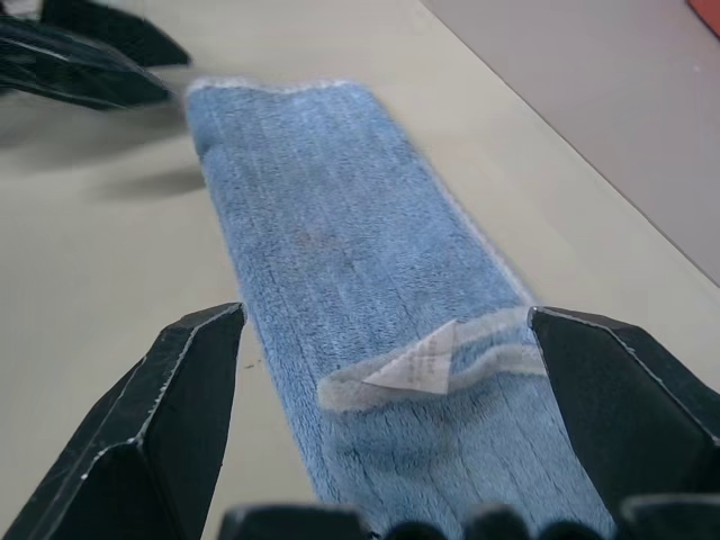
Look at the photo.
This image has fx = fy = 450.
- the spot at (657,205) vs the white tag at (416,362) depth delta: 0.07m
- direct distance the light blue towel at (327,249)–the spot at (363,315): 0.04m
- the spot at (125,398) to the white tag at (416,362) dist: 0.13m
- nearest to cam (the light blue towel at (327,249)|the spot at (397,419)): the spot at (397,419)
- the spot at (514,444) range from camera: 0.16m
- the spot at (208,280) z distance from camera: 0.20m
